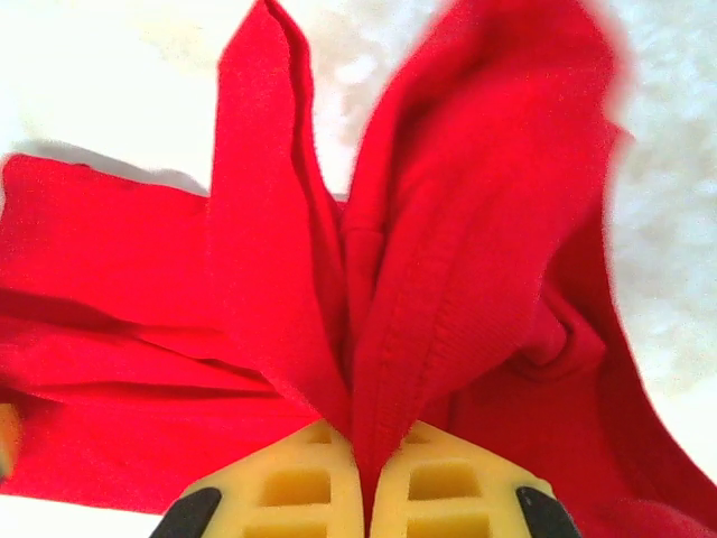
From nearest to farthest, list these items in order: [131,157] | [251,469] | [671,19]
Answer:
[251,469] < [131,157] < [671,19]

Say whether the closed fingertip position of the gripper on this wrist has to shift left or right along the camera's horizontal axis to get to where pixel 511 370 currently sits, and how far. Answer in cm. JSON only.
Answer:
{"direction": "right", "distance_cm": 8.4}

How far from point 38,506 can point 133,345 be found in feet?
0.343

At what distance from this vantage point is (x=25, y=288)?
0.245m

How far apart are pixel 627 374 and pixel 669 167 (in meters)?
0.138

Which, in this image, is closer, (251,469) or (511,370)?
(251,469)

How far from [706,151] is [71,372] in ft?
1.325

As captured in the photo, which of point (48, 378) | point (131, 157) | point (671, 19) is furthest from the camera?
point (671, 19)

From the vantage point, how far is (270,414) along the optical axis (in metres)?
0.239

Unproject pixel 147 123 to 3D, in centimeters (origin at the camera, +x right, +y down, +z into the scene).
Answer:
(-12.7, -9.0, 26.2)

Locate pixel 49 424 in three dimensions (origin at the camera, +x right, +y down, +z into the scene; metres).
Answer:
(-0.169, 0.082, 0.239)

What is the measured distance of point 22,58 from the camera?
0.856 ft

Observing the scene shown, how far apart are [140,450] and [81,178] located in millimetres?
156

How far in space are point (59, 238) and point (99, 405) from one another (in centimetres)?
9.6

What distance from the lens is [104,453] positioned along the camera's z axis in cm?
23.9

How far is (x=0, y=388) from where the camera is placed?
235mm

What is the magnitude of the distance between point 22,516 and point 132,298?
0.437ft

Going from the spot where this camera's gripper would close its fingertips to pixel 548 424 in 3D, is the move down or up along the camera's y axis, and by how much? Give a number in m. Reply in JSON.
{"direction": "down", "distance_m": 0.045}

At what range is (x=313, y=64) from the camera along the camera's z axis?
0.887ft

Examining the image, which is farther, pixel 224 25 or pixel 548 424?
pixel 224 25

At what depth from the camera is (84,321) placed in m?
0.247

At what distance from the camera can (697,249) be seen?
0.906 feet

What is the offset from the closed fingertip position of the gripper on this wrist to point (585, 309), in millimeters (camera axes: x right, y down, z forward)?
(128, -15, 156)

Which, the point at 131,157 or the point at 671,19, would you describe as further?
the point at 671,19

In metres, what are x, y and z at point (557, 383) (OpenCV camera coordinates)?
(0.111, 0.061, 0.245)

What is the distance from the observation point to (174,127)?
263 millimetres

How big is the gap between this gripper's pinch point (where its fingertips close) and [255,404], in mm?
161
